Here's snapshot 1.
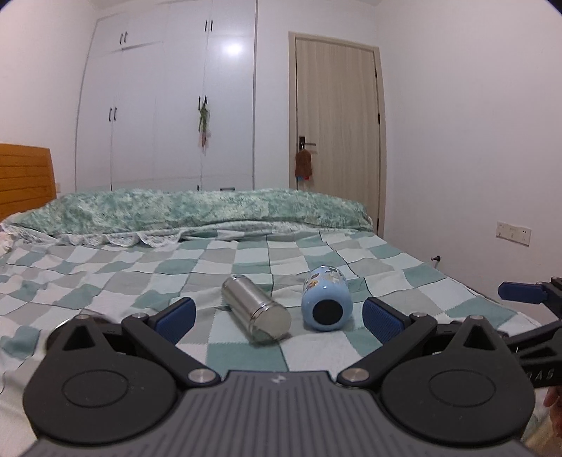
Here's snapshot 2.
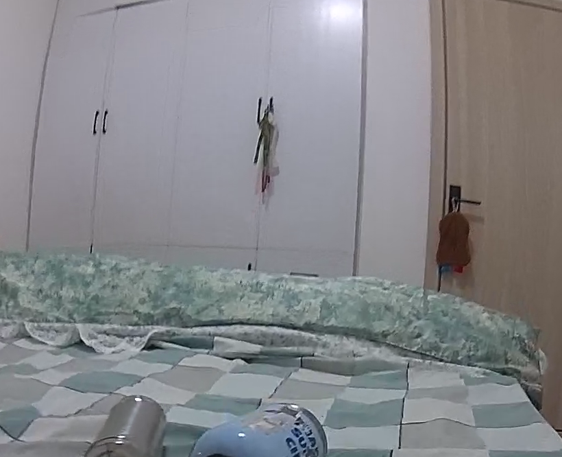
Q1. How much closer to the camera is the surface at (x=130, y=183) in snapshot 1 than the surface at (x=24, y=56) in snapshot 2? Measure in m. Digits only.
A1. 0.46

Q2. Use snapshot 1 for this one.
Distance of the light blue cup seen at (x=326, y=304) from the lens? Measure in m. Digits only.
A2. 0.38

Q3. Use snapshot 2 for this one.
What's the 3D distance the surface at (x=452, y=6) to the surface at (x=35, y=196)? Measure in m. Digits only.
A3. 2.31

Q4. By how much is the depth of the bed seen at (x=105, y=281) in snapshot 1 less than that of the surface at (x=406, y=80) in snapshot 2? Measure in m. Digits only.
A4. 1.69

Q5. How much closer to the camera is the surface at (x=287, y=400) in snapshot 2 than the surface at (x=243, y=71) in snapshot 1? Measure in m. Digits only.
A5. 1.24

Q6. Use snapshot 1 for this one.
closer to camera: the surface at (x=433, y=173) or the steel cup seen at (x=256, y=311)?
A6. steel cup seen at (x=256, y=311)

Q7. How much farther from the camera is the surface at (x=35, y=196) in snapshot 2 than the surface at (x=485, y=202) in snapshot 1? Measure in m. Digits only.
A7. 1.35

